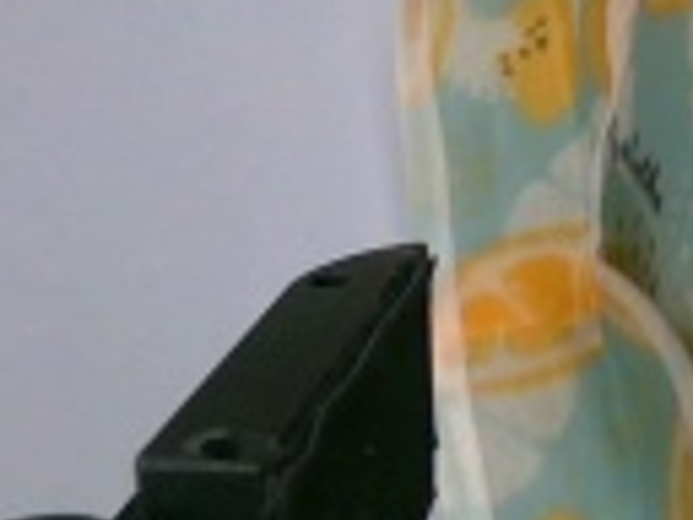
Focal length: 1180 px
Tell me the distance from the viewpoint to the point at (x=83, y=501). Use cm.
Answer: The depth is 20.3 cm.
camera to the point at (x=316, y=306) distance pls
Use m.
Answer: About 0.090 m from the camera.
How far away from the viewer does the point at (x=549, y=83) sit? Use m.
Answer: Somewhere near 0.204 m.
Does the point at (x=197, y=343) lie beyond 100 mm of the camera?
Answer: Yes.
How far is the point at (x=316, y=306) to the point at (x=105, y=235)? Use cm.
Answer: I get 14.2 cm.
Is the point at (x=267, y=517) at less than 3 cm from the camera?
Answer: No.
